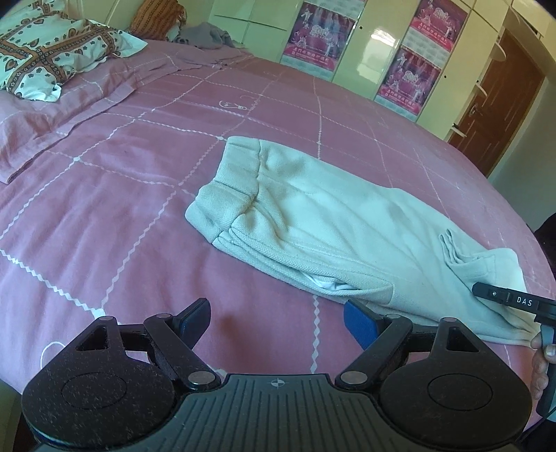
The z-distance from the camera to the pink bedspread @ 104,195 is 20.6 centimetres.
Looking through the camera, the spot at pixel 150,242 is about 18.8 centimetres away.
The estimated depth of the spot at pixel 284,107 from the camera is 53.2 centimetres.
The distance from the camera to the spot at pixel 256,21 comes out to 132.3 centimetres.
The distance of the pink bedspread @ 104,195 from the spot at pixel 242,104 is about 37.5 centimetres.
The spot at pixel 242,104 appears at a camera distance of 48.1 centimetres.
